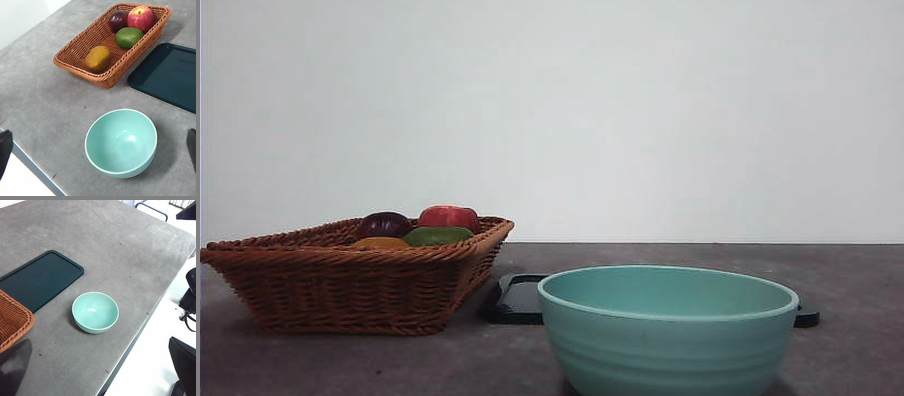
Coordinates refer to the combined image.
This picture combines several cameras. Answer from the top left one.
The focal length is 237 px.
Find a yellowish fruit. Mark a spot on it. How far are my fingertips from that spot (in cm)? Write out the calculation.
Where the fingertips would meet: at (101, 136), depth: about 12.3 cm
Yellowish fruit: at (98, 59), depth: about 56.1 cm
Forward = object depth - fingertip depth = 56.1 - 12.3 = 43.8 cm
Right of the fingertips: about -0.4 cm
Down from the fingertips: about -7.9 cm
Distance = sqrt(forward^2 + right^2 + down^2) = sqrt(43.8^2 + (-0.4)^2 + (-7.9)^2) = 44.5 cm
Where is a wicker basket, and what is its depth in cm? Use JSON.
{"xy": [79, 56], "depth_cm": 64.8}
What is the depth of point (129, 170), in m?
0.335
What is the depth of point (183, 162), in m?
0.386
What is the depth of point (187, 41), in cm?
59.3
